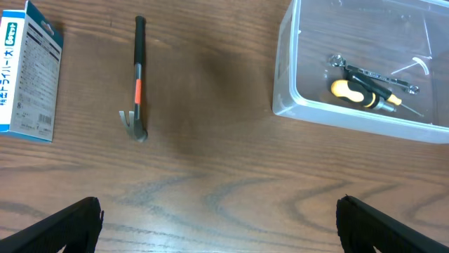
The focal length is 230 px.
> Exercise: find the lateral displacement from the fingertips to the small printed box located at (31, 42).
21.8cm left
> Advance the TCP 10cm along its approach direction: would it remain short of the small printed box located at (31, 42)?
yes
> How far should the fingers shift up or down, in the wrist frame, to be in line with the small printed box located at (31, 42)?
4.6cm up
